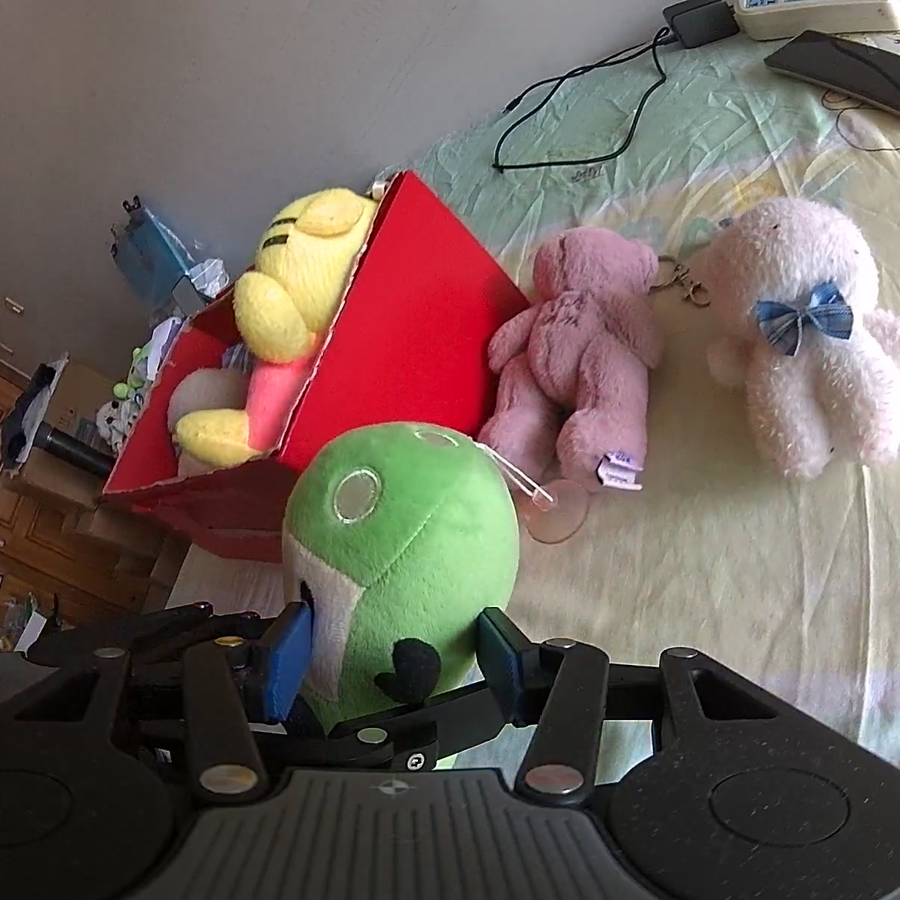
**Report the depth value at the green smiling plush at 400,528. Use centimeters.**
Roughly 12.7 centimeters.

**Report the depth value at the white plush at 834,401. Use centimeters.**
Roughly 14.9 centimeters.

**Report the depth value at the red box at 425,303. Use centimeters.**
Roughly 27.3 centimeters.

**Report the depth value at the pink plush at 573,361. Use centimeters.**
Roughly 25.0 centimeters.

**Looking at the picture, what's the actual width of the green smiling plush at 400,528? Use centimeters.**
That'd be about 6.1 centimeters.

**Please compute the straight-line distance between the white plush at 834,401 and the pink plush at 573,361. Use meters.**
I get 0.126 meters.

